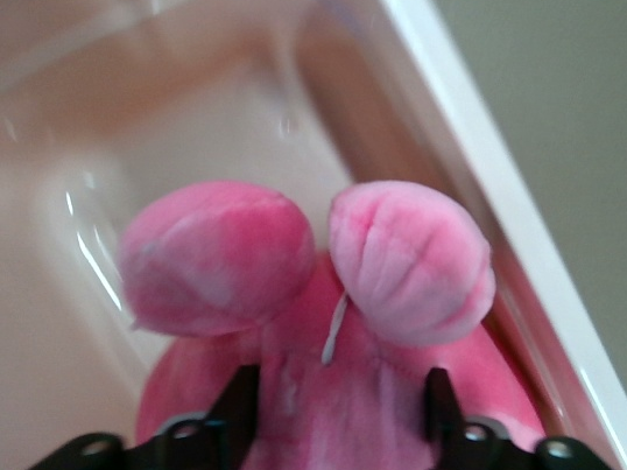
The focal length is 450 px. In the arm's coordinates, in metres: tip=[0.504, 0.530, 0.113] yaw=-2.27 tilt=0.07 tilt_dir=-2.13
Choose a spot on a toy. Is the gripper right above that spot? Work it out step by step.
Toy: pixel (345, 329)
Going straight down, the gripper lands at: (346, 391)
Error right in the picture ≈ 0.001 m
Error up in the picture ≈ 0.024 m
Picture right, in the arm's axes = (cos(yaw), sin(yaw)) = (cos(-2.27), sin(-2.27)) = (-0.644, -0.765)
Picture up, in the arm's axes = (-sin(yaw), cos(yaw)) = (0.765, -0.644)
Move = error right × picture right + error up × picture up = 0.001 × (-0.644, -0.765) + 0.024 × (0.765, -0.644) = (0.018, -0.016) m
New position = tip + move = (0.504, 0.530) + (0.018, -0.016) = (0.522, 0.514) m
Length of the move = √(0.018² + (-0.016)²) = 0.024 m
Lined up (within 0.02 m)? 0.024 ≥ 0.02, so no
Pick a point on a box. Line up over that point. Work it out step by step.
Box: pixel (298, 70)
Going straight down, the gripper lands at: (346, 391)
Error right in the picture ≈ -0.023 m
Error up in the picture ≈ 0.139 m
Picture right, in the arm's axes = (cos(yaw), sin(yaw)) = (cos(-2.27), sin(-2.27)) = (-0.644, -0.765)
Picture up, in the arm's axes = (-sin(yaw), cos(yaw)) = (0.765, -0.644)
Move = error right × picture right + error up × picture up = -0.023 × (-0.644, -0.765) + 0.139 × (0.765, -0.644) = (0.121, -0.072) m
New position = tip + move = (0.504, 0.530) + (0.121, -0.072) = (0.625, 0.458) m
Length of the move = √(0.121² + (-0.072)²) = 0.141 m
Lined up before moving (within 0.02 m)? 0.141 ≥ 0.02, so no
